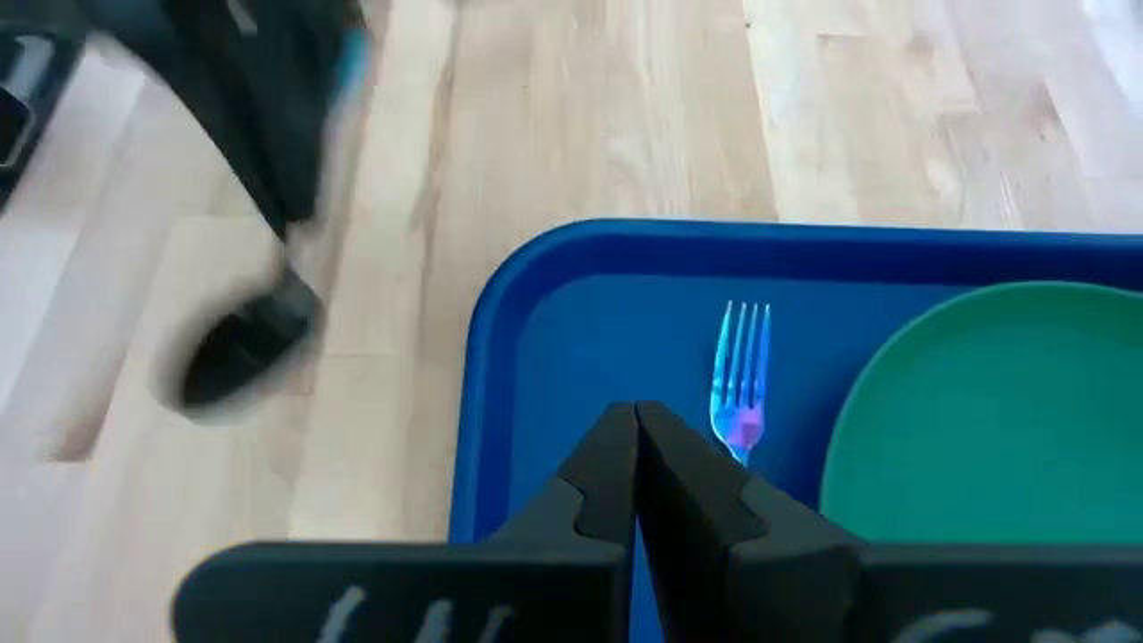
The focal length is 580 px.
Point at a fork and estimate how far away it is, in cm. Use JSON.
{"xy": [740, 384], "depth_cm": 27.3}
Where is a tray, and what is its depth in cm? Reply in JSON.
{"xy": [593, 331], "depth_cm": 28.5}
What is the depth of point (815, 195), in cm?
32.4
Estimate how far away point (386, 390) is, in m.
0.27
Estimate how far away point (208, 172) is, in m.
0.32
